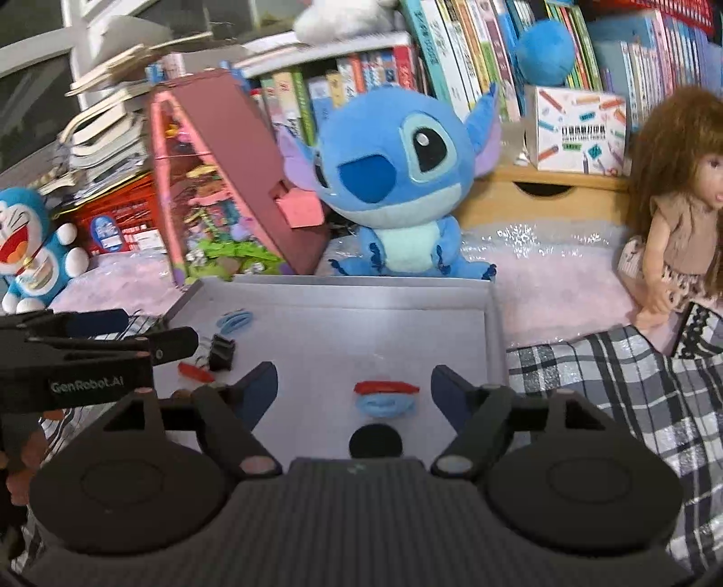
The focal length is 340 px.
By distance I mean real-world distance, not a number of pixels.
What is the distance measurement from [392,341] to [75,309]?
48.5 centimetres

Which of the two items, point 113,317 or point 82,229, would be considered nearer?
point 113,317

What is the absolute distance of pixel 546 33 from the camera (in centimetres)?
23.1

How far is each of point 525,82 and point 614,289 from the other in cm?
25.1

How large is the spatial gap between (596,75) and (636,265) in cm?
24.0

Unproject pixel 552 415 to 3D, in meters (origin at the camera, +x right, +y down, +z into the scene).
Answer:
(0.049, 0.032, 0.069)

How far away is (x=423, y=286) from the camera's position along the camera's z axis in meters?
0.279

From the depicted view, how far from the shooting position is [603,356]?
20.3 cm

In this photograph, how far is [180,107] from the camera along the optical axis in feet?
0.778

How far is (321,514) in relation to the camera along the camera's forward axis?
4.4 cm

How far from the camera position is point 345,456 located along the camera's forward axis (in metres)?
0.194

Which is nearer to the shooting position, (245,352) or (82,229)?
(245,352)

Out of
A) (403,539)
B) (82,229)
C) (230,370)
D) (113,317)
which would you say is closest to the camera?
(403,539)

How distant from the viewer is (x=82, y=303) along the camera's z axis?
39.7 cm

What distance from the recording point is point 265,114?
14.45 inches

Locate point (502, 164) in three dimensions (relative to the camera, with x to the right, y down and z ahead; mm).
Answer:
(163, -139, 337)

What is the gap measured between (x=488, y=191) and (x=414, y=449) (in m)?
0.279

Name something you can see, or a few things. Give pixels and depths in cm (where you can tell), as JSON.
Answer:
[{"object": "Doraemon plush", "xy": [32, 244]}, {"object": "tray", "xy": [495, 325], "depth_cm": 23.0}]
